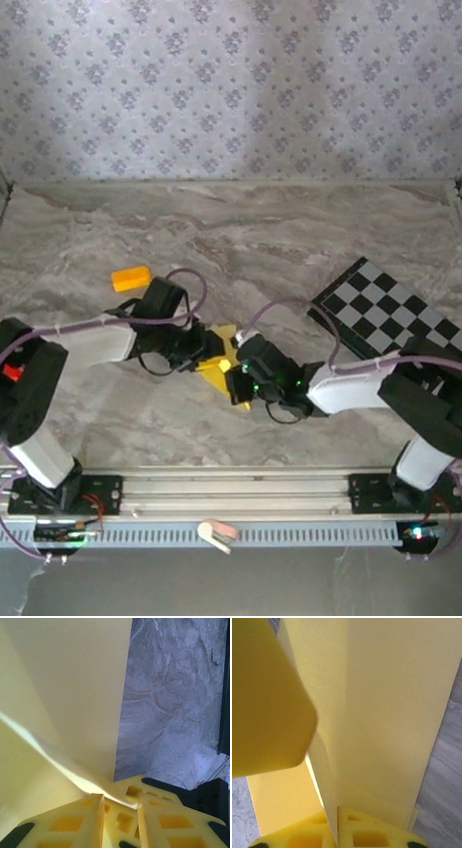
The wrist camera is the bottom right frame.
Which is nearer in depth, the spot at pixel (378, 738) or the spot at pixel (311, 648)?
The spot at pixel (378, 738)
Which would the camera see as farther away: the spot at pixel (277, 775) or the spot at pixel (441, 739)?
The spot at pixel (277, 775)
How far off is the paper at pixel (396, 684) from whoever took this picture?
3.9 inches
